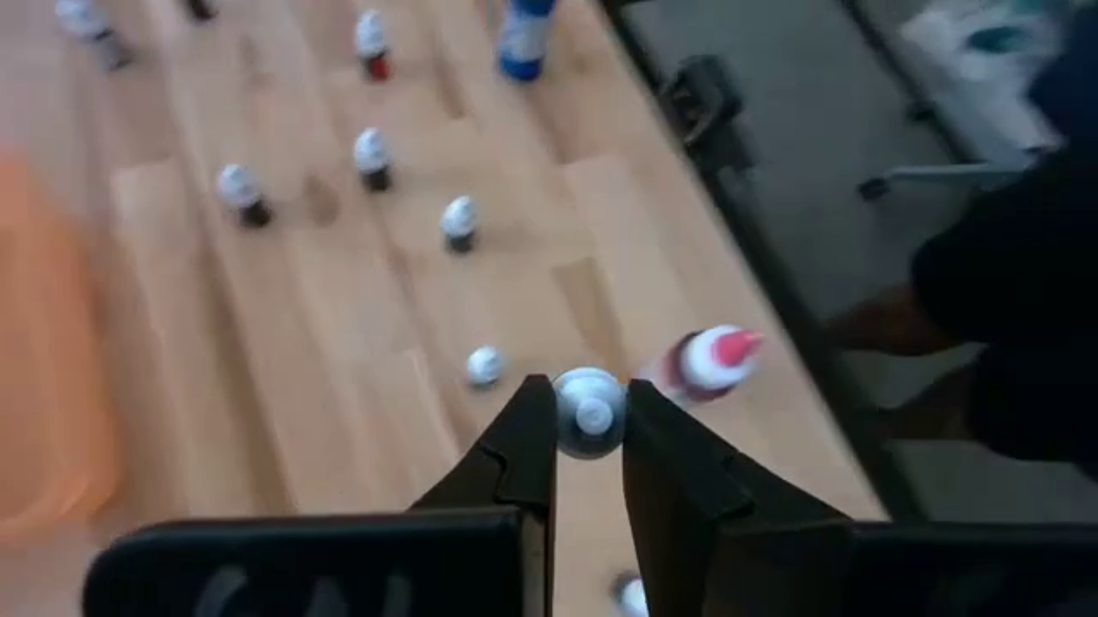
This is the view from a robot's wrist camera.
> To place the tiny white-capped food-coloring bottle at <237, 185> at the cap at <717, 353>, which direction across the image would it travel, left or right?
right
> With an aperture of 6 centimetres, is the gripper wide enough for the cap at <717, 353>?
yes
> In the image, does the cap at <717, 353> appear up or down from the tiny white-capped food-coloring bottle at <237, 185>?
down
